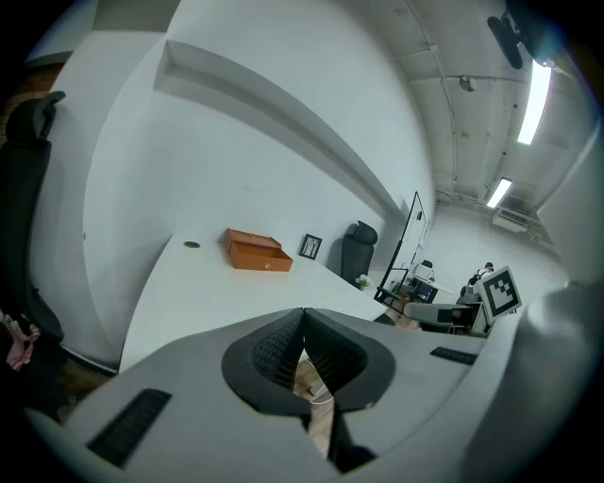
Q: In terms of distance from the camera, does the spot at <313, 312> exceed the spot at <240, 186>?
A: Nope
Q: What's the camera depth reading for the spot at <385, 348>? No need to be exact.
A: By my estimate, the spot at <385, 348> is 0.05 m from the camera.
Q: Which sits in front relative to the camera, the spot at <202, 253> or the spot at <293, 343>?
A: Measured from the camera, the closer of the spot at <202, 253> and the spot at <293, 343> is the spot at <293, 343>.
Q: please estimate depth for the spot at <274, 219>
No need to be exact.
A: The spot at <274, 219> is at a depth of 0.82 m.
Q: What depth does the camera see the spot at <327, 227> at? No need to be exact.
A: Measured from the camera, the spot at <327, 227> is 1.12 m away.
